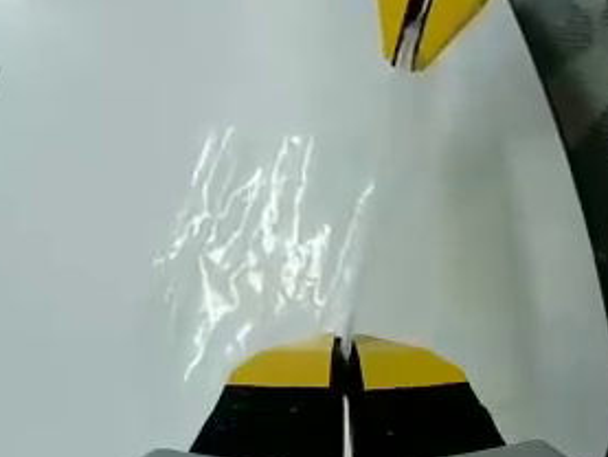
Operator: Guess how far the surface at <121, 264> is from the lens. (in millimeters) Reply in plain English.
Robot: From the viewpoint of this photo, the surface at <121, 264> is 305 millimeters away.
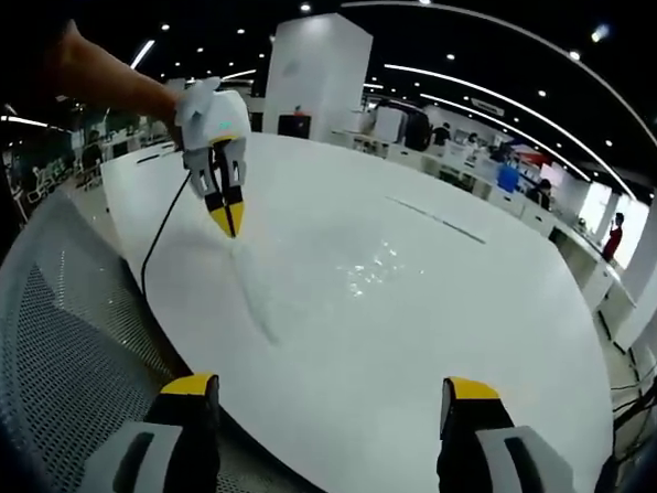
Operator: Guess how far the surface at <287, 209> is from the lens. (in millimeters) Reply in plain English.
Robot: From the viewpoint of this photo, the surface at <287, 209> is 460 millimeters away.
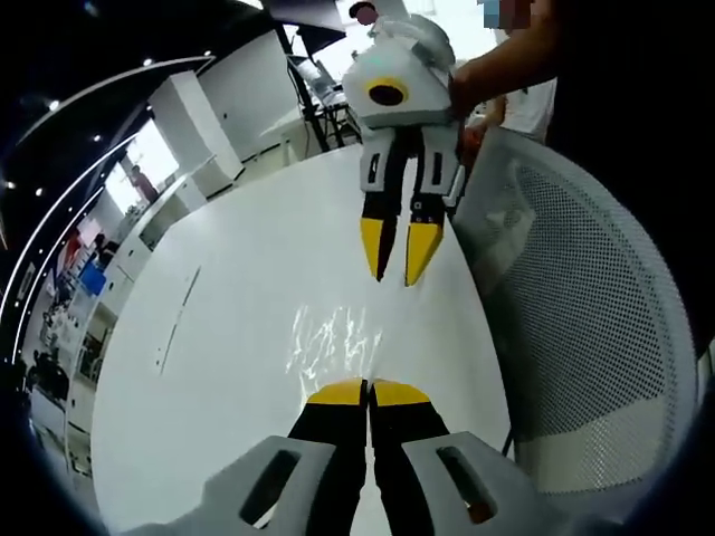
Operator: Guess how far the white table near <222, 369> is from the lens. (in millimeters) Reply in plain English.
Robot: From the viewpoint of this photo, the white table near <222, 369> is 294 millimeters away.
